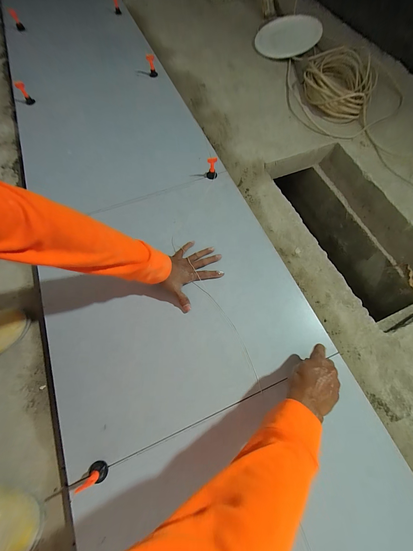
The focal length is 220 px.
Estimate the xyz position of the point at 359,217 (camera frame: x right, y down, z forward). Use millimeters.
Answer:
(560, -210, 811)

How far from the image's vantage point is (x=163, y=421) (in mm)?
448

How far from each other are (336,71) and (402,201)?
766 millimetres

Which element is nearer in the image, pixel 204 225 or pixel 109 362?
pixel 109 362

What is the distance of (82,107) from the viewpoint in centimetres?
114.2

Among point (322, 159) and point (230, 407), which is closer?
point (230, 407)

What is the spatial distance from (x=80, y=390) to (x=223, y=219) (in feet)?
1.809

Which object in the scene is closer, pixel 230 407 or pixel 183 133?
pixel 230 407

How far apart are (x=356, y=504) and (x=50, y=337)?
0.705 meters

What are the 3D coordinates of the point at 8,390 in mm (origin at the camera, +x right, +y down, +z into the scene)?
(-438, 254, 493)

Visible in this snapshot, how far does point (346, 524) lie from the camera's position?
0.407 metres

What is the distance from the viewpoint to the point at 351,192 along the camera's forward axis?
0.836 meters

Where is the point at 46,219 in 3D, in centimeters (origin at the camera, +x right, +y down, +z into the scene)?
(-21.6, -7.6, 29.9)

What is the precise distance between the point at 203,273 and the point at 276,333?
0.230 metres

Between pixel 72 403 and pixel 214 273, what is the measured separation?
1.358ft

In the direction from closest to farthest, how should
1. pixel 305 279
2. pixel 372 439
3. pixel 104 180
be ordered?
1. pixel 372 439
2. pixel 305 279
3. pixel 104 180

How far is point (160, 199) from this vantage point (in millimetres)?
675

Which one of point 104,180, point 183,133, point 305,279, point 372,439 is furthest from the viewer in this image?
point 104,180

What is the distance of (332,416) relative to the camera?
48.1 centimetres

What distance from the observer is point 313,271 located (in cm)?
61.8

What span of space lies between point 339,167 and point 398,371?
27.48 inches

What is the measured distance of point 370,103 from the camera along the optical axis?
0.879 metres

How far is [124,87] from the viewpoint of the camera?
0.912 m
